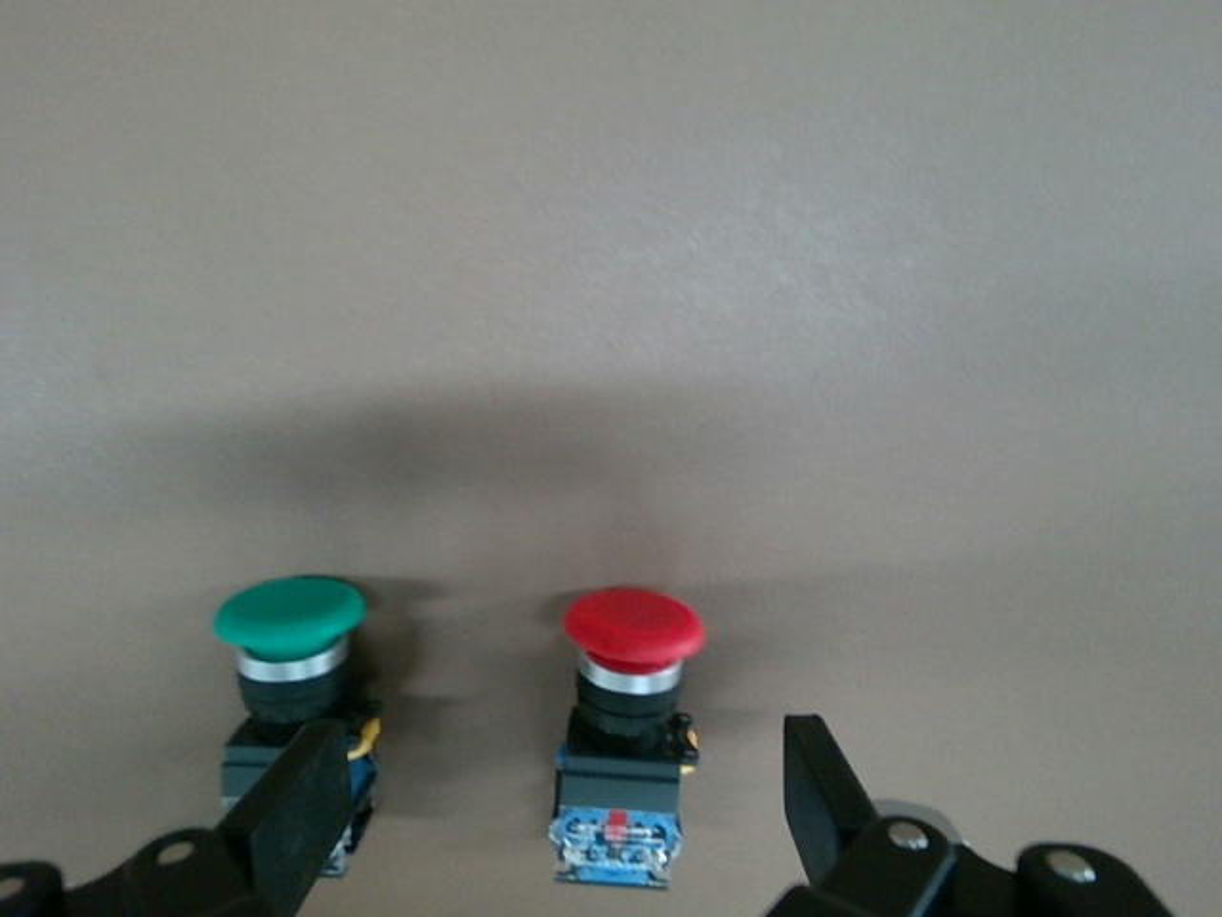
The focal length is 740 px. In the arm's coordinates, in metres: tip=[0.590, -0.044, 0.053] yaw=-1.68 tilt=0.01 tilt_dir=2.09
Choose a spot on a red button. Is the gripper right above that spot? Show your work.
Red button: pixel (634, 631)
Spot straight below the gripper: (576, 660)
Error right in the picture ≈ 0.016 m
Error up in the picture ≈ 0.008 m
Picture right, in the arm's axes = (cos(yaw), sin(yaw)) = (cos(-1.68), sin(-1.68)) = (-0.109, -0.994)
Picture up, in the arm's axes = (-sin(yaw), cos(yaw)) = (0.994, -0.109)
Move = error right × picture right + error up × picture up = 0.016 × (-0.109, -0.994) + 0.008 × (0.994, -0.109) = (0.006, -0.017) m
New position = tip + move = (0.590, -0.044) + (0.006, -0.017) = (0.596, -0.061) m
Distance to move = √(0.006² + (-0.017)²) = 0.018 m
Lined up (within 0.02 m)? 0.018 < 0.02, so yes
